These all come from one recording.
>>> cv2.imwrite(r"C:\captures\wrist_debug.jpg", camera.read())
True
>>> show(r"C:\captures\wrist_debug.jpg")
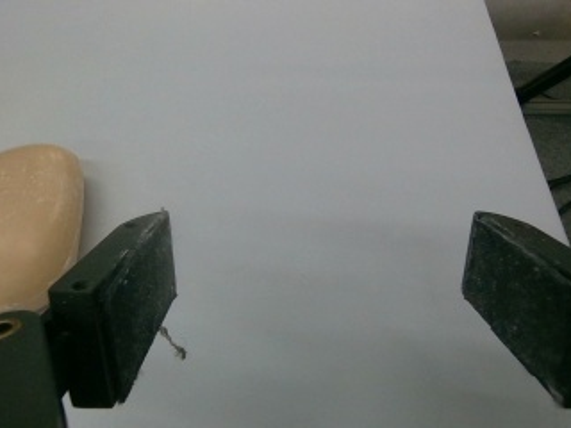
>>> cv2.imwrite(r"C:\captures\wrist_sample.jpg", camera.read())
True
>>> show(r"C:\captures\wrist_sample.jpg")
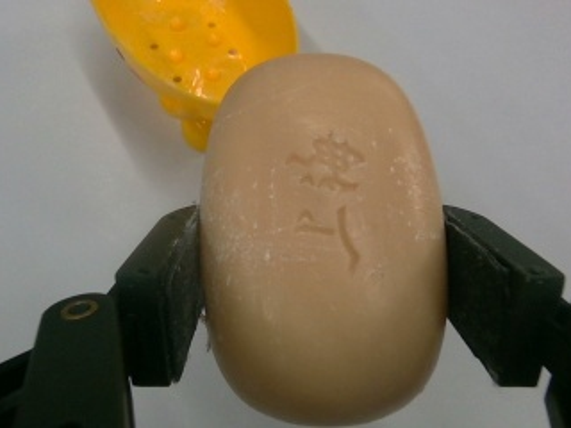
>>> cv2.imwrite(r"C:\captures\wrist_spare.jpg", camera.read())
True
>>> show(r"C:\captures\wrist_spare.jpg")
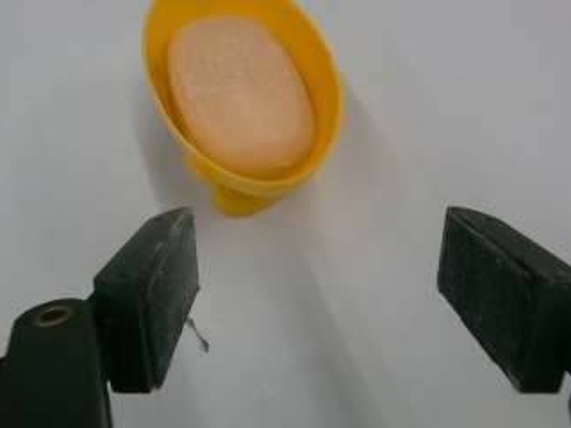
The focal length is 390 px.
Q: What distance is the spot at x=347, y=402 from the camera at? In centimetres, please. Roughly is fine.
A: 15 centimeters
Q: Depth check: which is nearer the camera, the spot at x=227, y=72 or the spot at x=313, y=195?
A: the spot at x=227, y=72
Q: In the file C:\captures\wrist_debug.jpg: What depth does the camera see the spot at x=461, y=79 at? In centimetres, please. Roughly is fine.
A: 22 centimeters
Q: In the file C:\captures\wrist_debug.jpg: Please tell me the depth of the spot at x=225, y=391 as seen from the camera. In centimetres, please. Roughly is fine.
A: 12 centimeters
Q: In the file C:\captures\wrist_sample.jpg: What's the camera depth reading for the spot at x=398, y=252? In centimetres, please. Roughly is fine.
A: 8 centimeters
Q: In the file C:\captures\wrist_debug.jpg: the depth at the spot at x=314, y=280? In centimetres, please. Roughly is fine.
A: 14 centimeters
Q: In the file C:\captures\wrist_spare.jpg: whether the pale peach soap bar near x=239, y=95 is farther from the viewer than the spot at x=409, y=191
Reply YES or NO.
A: NO
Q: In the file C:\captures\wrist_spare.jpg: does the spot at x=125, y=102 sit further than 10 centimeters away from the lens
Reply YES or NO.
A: YES
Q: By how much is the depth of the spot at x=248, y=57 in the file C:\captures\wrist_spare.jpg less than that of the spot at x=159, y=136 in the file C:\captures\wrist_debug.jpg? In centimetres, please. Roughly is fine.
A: 4 centimeters
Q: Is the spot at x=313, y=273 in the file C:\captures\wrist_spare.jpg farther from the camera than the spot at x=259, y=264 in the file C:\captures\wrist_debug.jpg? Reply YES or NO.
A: YES
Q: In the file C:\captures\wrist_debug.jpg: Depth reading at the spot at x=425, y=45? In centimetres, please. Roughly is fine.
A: 24 centimeters
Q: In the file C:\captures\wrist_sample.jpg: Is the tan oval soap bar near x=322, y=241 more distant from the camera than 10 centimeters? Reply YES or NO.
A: NO
